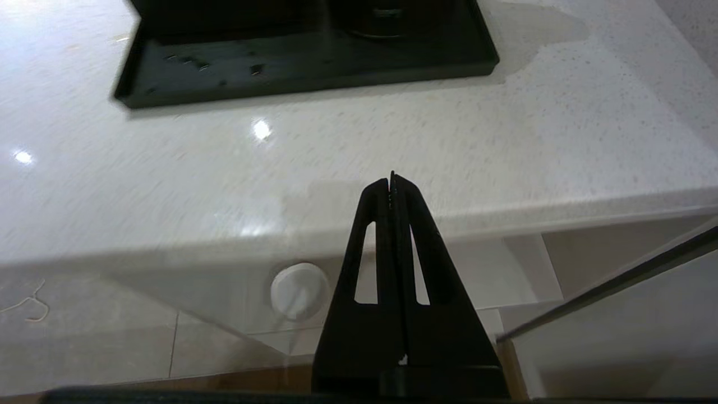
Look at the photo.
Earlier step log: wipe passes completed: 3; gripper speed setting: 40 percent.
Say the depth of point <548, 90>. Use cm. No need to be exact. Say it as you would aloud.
Thirty-two centimetres.
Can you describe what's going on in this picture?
A black gripper with closed fingers points toward the edge of a pale, speckled countertop. A dark tray with a few small drops or bits on it sits toward the back of the counter, with dark objects standing on it. Below the counter edge there is a round white object, and a tiled floor with a thin white string or cord on it at the left.
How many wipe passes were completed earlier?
3 passes
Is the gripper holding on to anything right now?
No, its fingers are closed together with nothing visible between them.
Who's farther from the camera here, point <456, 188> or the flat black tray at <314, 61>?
The flat black tray at <314, 61>.
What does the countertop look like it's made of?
It looks like polished, speckled stone or a similar engineered material.
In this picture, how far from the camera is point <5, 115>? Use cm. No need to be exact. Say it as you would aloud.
Thirty-two centimetres.
